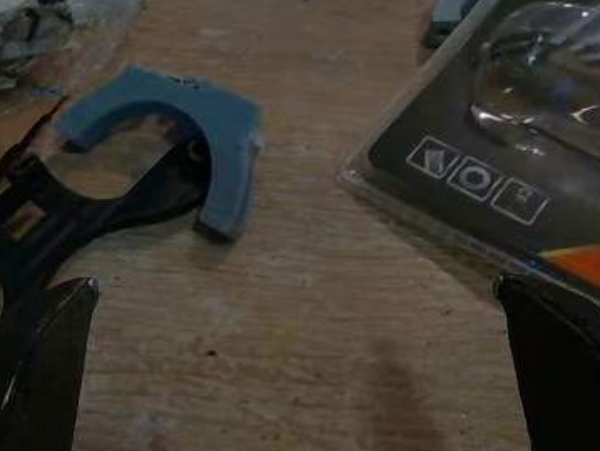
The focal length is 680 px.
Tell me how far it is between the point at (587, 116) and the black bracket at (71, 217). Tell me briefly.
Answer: Just about 12.5 cm.
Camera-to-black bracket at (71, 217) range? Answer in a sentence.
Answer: It's about 15.9 cm away.
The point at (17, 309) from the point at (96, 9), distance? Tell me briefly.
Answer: Looks like 15.0 cm.
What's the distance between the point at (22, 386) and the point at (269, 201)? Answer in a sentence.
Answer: I'd say 9.6 cm.
